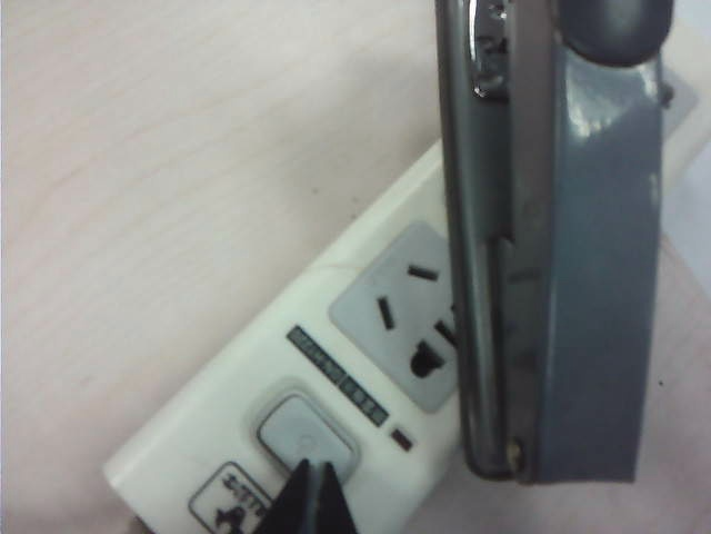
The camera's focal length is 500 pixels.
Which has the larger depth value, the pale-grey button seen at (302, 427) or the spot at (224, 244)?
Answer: the spot at (224, 244)
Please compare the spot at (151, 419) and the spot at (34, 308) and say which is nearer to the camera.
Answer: the spot at (151, 419)
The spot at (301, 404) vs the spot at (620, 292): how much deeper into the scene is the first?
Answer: 2.3 cm
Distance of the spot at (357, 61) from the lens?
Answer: 17.4 cm
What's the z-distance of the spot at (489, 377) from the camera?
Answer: 10.8 cm
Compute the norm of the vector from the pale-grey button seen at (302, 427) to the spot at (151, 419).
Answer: 3.3 cm
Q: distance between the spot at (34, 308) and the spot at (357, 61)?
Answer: 12.6 cm
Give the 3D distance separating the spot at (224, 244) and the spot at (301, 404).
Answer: 6.4 cm
